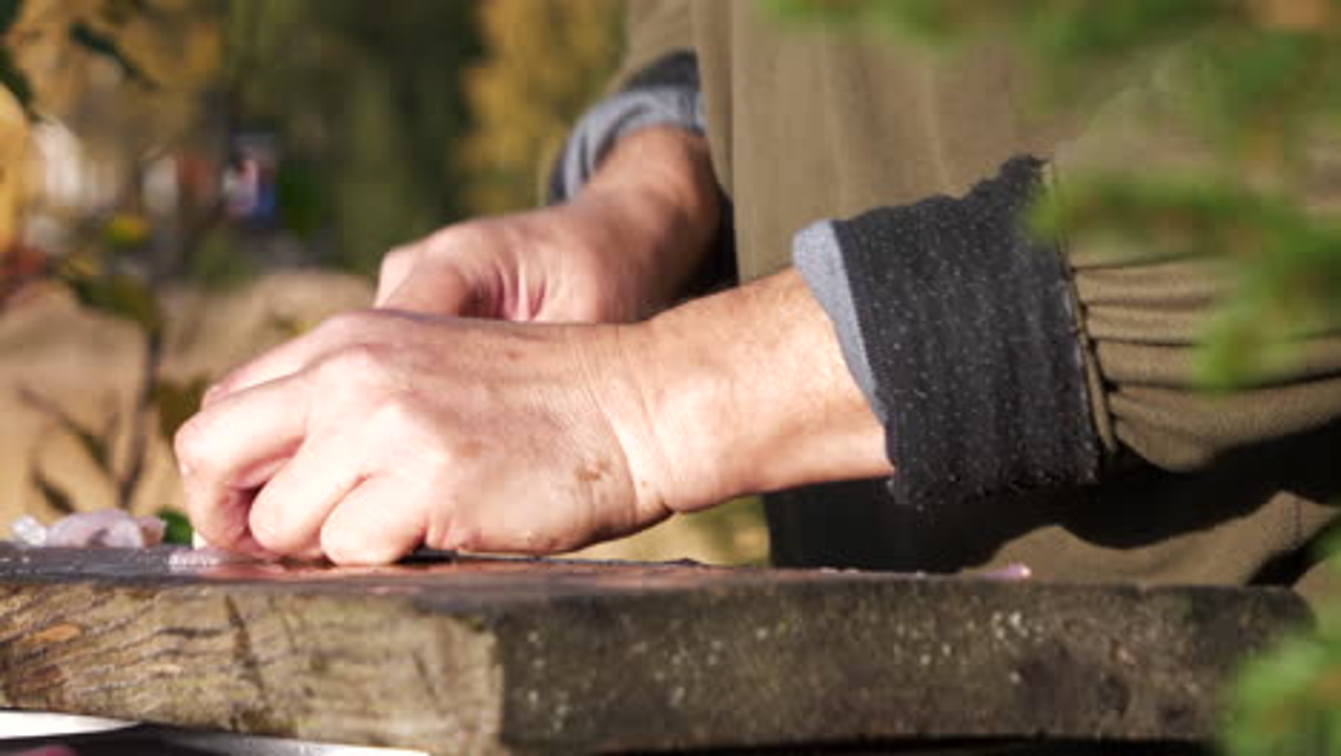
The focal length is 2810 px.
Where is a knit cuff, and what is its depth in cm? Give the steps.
Position in the image: (961, 339)
Opposite edges: (898, 207), (1030, 488)
Span in pixels = sqrt((1030 - 898)**2 + (488 - 207)**2) = 310 px
Physical span ~ 7.6 cm
Depth = focal length * physical span / span in pixels = 2810 * 7.6 / 310 = 68.9 cm
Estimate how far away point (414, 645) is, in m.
0.564
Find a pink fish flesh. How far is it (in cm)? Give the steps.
Position in the image: (93, 531)
Opposite edges: (15, 531), (164, 528)
Span in pixels = sqrt((164 - 15)**2 + (531 - 528)**2) = 149 px
Physical span ~ 4.5 cm
Depth = focal length * physical span / span in pixels = 2810 * 4.5 / 149 = 84.9 cm
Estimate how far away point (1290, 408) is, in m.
0.691
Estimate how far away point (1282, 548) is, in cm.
77.4
